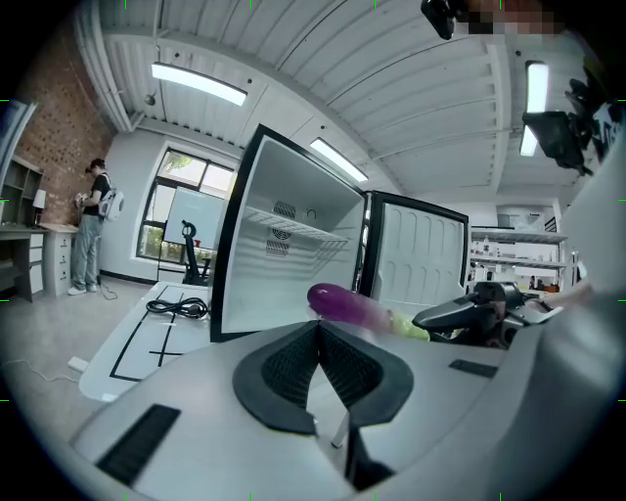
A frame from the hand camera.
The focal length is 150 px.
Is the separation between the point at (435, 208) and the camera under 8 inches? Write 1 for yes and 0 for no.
0

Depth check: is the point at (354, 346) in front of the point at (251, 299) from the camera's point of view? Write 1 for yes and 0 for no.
1

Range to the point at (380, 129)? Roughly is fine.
about 66 inches

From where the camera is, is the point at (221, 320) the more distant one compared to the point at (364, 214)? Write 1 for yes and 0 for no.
0

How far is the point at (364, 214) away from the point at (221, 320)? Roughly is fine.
about 20 inches

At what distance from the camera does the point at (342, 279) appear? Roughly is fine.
about 20 inches

